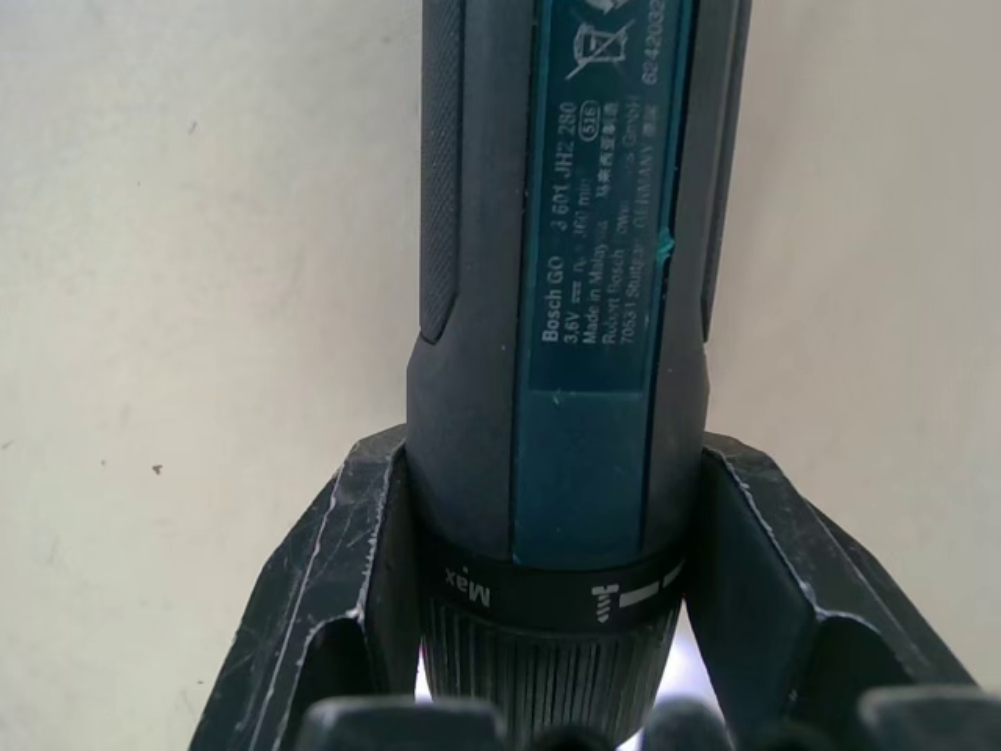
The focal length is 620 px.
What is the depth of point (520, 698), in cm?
8.0
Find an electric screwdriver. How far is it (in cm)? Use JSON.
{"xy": [579, 118], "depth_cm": 5.9}
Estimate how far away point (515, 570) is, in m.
0.072
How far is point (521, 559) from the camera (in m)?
0.072
